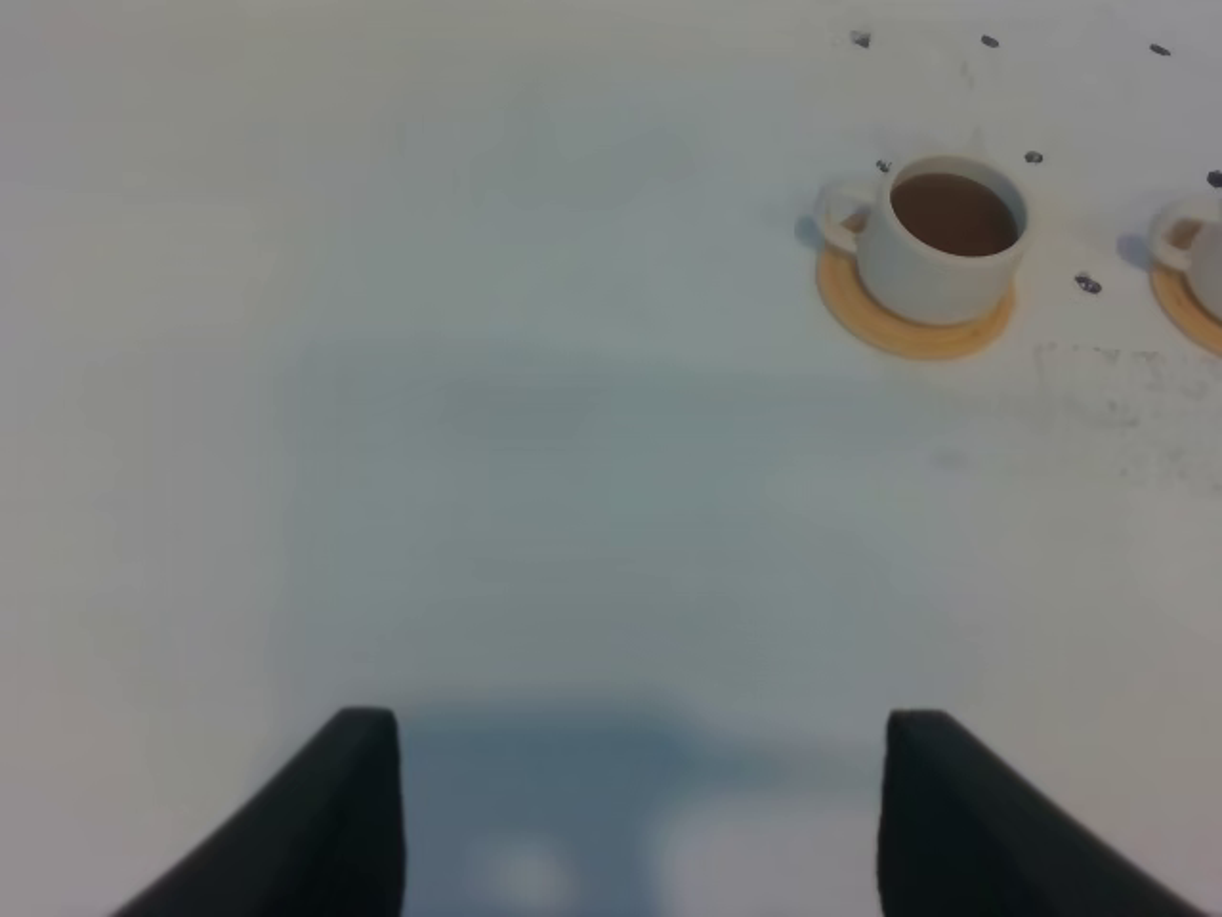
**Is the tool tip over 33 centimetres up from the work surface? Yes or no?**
no

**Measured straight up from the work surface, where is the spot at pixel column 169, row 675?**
approximately 0.0 centimetres

